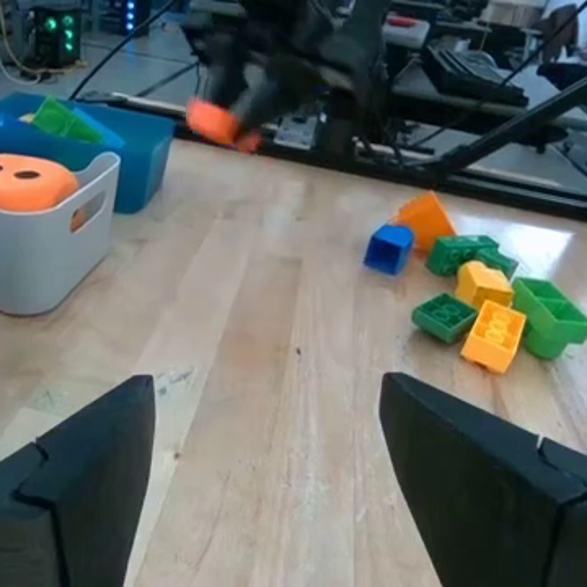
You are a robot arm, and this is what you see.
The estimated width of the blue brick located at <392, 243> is 0.037 meters.
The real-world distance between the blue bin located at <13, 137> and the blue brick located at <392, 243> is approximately 0.367 meters.
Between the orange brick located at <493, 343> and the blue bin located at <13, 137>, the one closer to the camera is the orange brick.
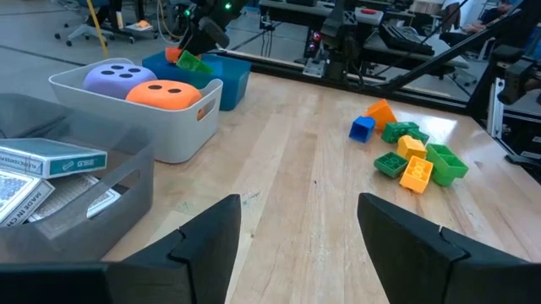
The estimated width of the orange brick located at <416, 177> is 0.034 meters.
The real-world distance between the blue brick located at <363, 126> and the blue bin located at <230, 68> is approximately 0.293 meters.
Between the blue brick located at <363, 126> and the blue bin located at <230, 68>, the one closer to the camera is the blue brick.
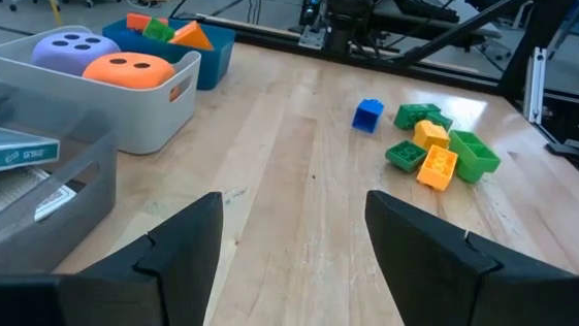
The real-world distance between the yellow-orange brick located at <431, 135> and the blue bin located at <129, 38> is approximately 0.443 meters.
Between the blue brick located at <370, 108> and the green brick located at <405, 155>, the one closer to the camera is the green brick.
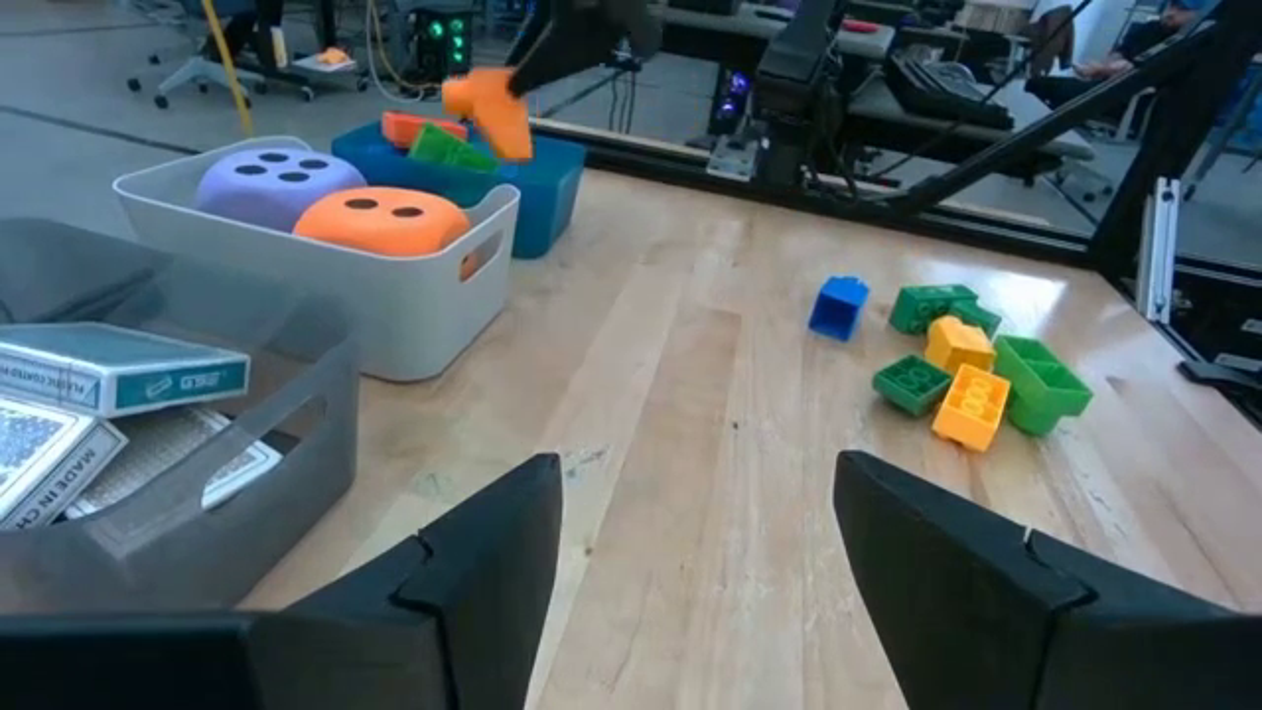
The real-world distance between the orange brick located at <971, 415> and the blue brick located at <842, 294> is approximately 0.135 meters.
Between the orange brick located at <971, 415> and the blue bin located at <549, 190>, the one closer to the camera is the orange brick.
